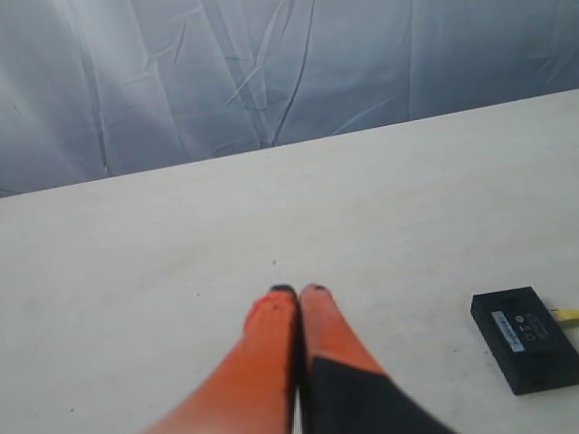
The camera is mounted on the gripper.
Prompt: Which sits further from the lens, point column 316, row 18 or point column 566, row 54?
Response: point column 566, row 54

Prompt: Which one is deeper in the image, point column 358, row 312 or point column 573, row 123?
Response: point column 573, row 123

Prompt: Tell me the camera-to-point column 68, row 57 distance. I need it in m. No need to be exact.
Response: roughly 0.71 metres

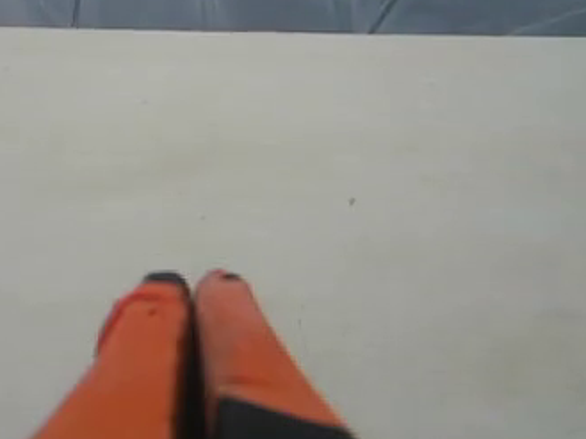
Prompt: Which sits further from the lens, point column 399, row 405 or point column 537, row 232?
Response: point column 537, row 232

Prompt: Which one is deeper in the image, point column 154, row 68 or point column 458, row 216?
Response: point column 154, row 68

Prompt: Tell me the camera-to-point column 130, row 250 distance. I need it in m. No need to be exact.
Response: roughly 0.45 metres

